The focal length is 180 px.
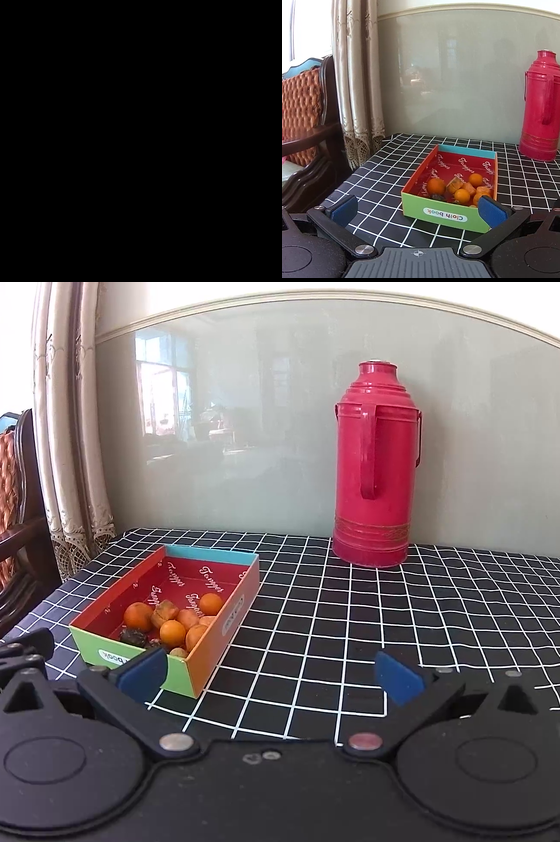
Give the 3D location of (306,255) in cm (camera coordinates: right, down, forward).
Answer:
(-4.1, 4.1, 4.6)

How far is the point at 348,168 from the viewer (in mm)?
824

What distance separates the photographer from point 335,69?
66.5cm

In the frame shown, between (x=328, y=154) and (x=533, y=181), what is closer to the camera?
(x=533, y=181)

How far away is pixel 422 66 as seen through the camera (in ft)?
2.275

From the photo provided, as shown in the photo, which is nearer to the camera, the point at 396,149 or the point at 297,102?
the point at 396,149

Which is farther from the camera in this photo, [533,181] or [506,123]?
[506,123]

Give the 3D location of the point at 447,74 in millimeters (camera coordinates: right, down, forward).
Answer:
(100, -249, 672)

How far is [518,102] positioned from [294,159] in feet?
3.524

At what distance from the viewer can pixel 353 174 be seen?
0.466m

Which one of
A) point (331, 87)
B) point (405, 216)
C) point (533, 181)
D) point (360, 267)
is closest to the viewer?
point (360, 267)

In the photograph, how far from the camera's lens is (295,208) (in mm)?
539

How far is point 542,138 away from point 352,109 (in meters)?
0.682

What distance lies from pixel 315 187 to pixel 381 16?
31.08 inches

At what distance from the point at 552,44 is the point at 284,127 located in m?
1.332

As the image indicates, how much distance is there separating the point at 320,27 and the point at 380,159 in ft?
3.192

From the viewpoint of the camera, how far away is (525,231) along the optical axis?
0.249 ft

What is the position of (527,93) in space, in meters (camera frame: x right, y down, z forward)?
(0.345, -0.153, 0.516)

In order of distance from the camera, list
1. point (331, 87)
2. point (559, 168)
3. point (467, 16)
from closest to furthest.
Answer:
point (559, 168) < point (467, 16) < point (331, 87)

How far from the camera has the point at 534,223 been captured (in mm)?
75

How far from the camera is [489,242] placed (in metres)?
0.061

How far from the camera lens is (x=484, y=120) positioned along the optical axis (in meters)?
0.678

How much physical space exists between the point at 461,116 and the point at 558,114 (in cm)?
36.7
